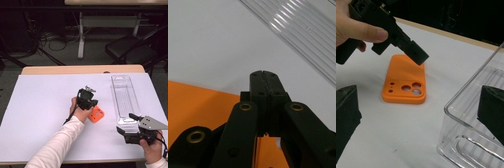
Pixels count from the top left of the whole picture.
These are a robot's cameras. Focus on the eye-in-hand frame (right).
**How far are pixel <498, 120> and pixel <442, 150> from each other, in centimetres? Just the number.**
12.5

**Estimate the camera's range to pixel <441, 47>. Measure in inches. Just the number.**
16.9

